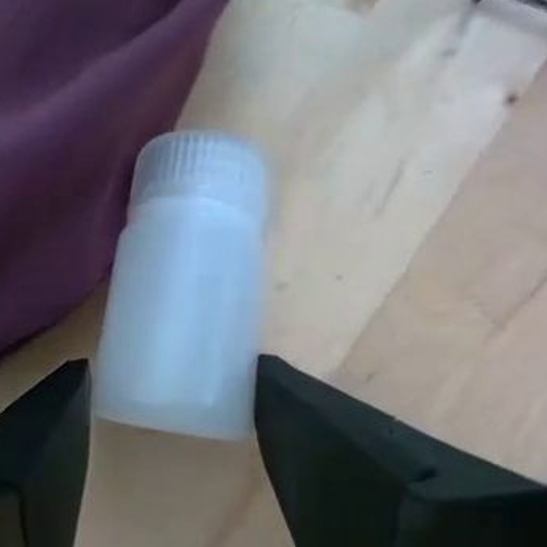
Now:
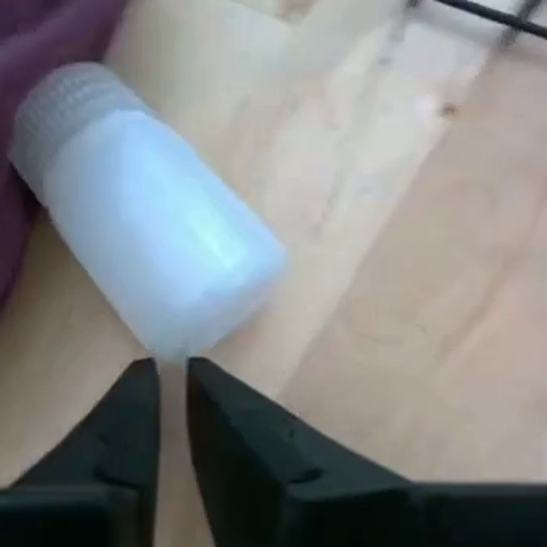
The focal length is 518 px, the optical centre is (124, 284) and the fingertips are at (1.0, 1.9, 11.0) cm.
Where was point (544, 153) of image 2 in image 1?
out of view
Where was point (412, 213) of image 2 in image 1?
[472, 196]
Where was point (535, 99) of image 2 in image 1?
out of view
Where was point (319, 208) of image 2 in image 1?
[383, 188]
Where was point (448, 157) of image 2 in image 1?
[510, 143]
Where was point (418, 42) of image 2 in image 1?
[483, 34]
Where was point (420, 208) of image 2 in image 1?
[480, 191]
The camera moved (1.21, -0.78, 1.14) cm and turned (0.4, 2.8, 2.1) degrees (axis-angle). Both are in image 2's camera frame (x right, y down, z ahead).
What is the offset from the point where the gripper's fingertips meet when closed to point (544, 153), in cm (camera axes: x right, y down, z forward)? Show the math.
Match in image 1: out of view, so can't triangulate
Estimated depth ≈ 12.5 cm
Right of the camera ≈ 10.3 cm
Down from the camera ≈ -3.2 cm
From the fingertips = (right, down, depth) - fingertips = (10.3, -3.2, 12.5) - (1.0, 1.9, 11.0) = (9.3, -5.1, 1.5) cm
Between the fingers? no
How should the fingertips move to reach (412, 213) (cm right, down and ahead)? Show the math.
Match in image 1: (472, 196)
Lens distortion: small, but the point shifts too little to triangulate reliably
Estimated depth ≈ 12.4 cm
Right of the camera = (x - centre x) · depth / focal length = (412 - 124) · 12.4 / 518 = 6.9 cm
Down from the camera = (y - centre y) · depth / focal length = (213 - 284) · 12.4 / 518 = -1.7 cm
From the fingertips = (right, down, depth) - fingertips = (6.9, -1.7, 12.4) - (1.0, 1.9, 11.0) = (5.9, -3.6, 1.4) cm
Between the fingers? no
